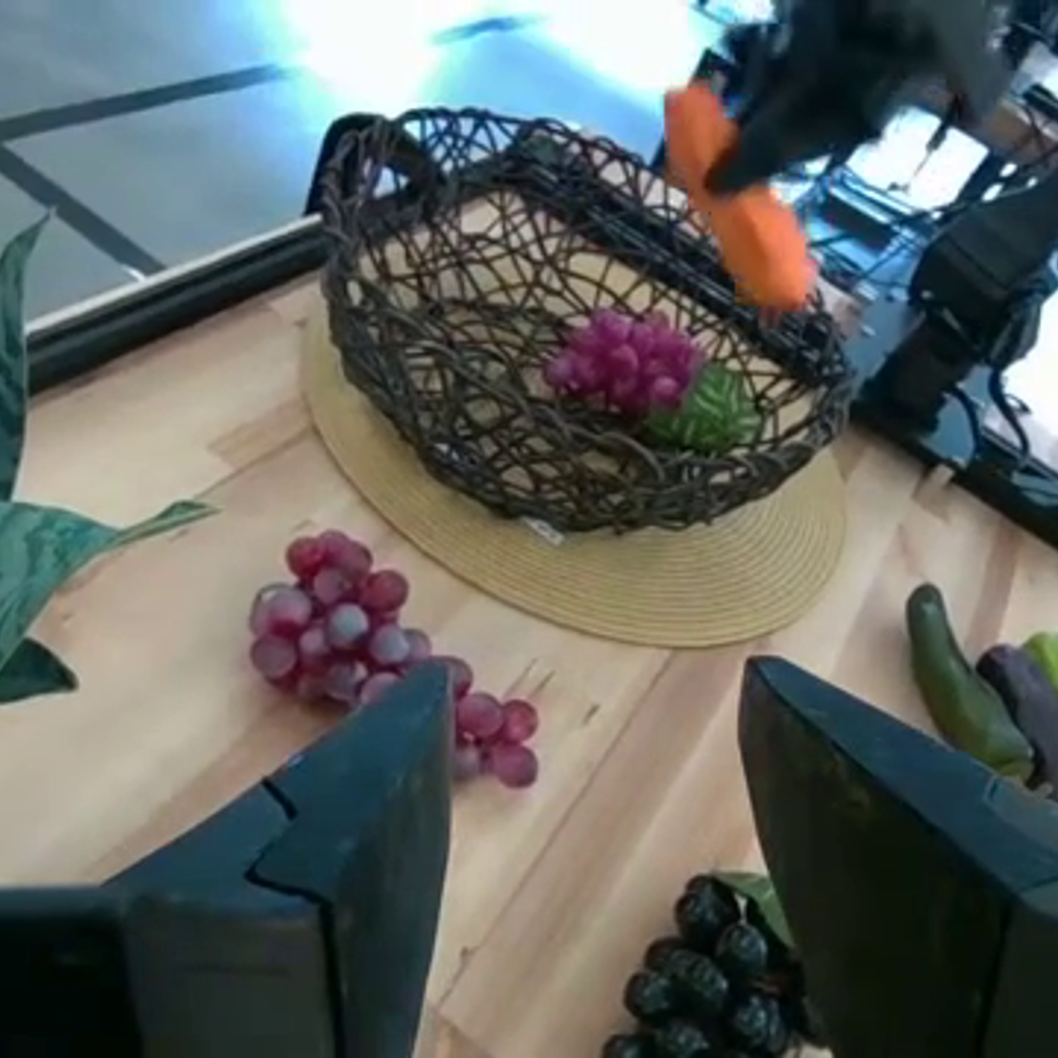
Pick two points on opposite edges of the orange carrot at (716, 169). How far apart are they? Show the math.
Physical span ≈ 12.2 cm
Edge pixels: (670, 93), (800, 306)
Apparent span = √((800 − 670)² + (306 − 93)²) = 250 px
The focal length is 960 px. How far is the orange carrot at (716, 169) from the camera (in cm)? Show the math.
Depth = focal length × physical span ÷ apparent span = 960 × 12.2 ÷ 250 = 46.8 cm
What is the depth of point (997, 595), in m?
0.638
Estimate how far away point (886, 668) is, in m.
0.548
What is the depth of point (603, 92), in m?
3.400
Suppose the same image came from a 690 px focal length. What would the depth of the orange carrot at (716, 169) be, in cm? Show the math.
Depth = focal length × physical span ÷ apparent span = 690 × 12.2 ÷ 250 = 33.7 cm
